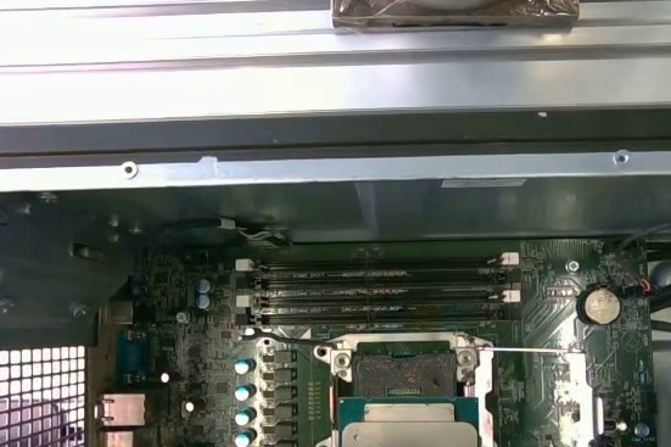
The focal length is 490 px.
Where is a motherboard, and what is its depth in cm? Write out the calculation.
Location: (250, 345)
Edges: (113, 386), (652, 384)
Apparent size = √((652 − 113)² + (386 − 384)²) = 539 px
Real size ≈ 30.4 cm
Distance = focal length × real size / apparent size = 490 × 30.4 / 539 = 27.6 cm
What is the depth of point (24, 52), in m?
0.321
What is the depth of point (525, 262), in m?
0.281
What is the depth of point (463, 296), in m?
0.277
